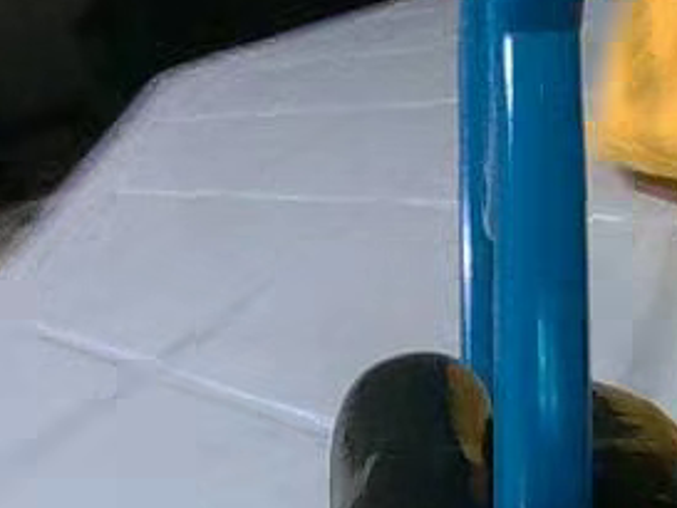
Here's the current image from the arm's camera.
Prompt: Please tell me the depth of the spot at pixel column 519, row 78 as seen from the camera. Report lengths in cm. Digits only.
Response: 7.1

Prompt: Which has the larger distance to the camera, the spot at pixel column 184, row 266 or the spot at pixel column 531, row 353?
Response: spot at pixel column 184, row 266

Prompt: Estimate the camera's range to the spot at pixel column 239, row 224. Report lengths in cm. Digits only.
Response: 41.8

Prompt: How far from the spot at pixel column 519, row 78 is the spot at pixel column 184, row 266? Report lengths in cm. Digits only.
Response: 32.5

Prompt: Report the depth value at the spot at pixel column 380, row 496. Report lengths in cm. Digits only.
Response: 6.9

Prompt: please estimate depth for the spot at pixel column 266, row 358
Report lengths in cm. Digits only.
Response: 28.6

